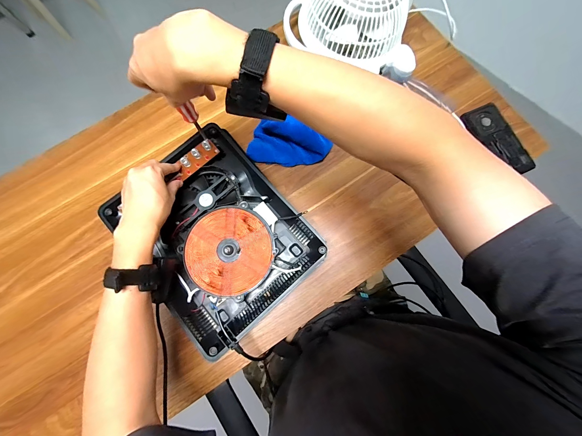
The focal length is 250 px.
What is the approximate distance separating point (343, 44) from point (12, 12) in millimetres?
2130

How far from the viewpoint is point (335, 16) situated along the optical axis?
0.459 metres

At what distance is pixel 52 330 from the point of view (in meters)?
0.455

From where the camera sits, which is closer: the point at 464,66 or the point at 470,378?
the point at 470,378

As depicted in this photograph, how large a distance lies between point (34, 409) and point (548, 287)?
2.446ft

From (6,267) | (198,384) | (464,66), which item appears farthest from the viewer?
(464,66)

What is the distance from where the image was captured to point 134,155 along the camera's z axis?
527 mm

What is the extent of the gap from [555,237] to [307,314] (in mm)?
365

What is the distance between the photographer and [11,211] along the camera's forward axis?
505 millimetres

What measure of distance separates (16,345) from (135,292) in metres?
0.380

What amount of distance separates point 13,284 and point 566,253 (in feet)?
2.629

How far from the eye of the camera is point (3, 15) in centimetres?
137.9

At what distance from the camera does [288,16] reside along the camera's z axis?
522mm

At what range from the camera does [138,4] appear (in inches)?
77.99

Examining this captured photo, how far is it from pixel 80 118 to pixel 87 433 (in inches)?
94.20

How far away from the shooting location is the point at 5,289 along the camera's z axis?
47.2cm

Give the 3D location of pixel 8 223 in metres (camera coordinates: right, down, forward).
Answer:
(-0.581, 0.011, 0.504)

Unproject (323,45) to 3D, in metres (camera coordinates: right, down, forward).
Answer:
(0.065, -0.350, 0.497)

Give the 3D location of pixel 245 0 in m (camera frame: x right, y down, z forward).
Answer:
(-0.359, -1.723, 1.941)

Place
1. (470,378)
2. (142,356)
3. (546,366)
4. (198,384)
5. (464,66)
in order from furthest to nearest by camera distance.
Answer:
(464,66)
(198,384)
(142,356)
(470,378)
(546,366)

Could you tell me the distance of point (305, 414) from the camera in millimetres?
279

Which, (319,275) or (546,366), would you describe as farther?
(319,275)

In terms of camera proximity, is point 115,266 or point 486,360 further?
point 115,266
